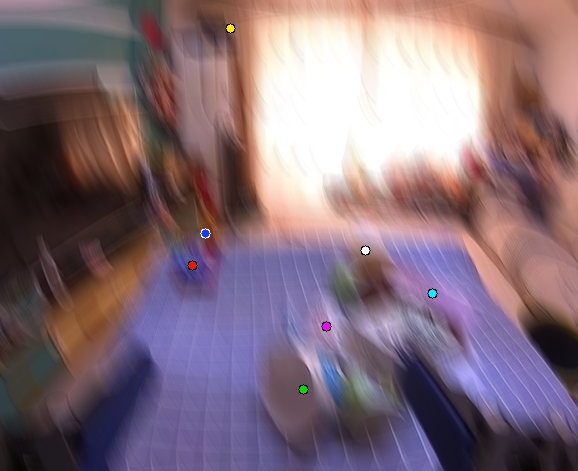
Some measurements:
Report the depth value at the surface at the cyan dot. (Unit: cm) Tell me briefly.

Roughly 33.1 cm.

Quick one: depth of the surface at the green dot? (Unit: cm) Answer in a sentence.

The depth is 23.7 cm.

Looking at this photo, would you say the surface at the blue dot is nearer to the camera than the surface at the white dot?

No.

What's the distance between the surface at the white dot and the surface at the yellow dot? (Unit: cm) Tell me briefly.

roughly 298.9 cm

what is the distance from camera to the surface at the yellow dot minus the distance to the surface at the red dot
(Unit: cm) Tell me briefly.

195.1 cm, approximately.

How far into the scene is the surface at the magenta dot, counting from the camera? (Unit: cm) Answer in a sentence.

It's 33.7 cm away.

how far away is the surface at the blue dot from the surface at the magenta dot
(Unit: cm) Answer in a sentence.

It comes to 219.1 cm.

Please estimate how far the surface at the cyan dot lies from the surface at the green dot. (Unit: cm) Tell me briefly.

20.1 cm or so.

